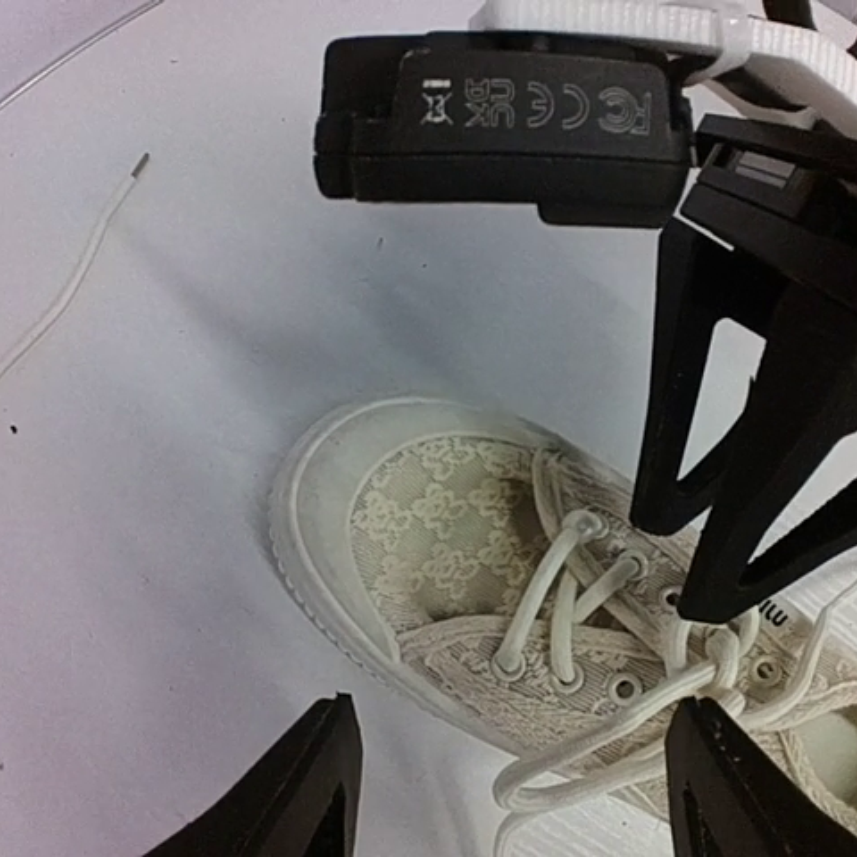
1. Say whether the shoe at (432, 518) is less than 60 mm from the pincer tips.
Nope.
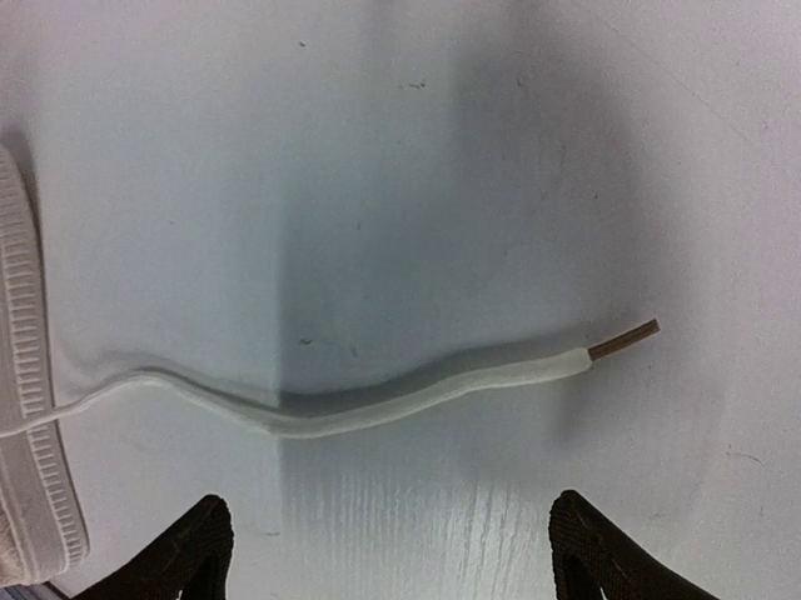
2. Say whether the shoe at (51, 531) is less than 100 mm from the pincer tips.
Nope.
